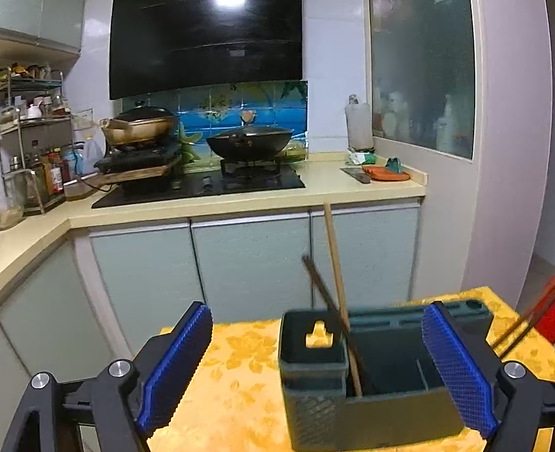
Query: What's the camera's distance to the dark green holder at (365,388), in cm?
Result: The dark green holder at (365,388) is at a depth of 26.7 centimetres.
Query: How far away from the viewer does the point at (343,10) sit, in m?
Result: The range from the camera to the point at (343,10) is 1.200 metres.
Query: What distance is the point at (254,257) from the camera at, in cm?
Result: The point at (254,257) is at a depth of 96.6 centimetres.
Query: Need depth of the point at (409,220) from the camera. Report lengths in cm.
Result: The point at (409,220) is at a depth of 97.8 centimetres.
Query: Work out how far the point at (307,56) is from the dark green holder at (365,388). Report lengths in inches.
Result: The actual distance between the point at (307,56) and the dark green holder at (365,388) is close to 54.3 inches.
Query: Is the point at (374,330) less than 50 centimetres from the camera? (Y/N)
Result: Y
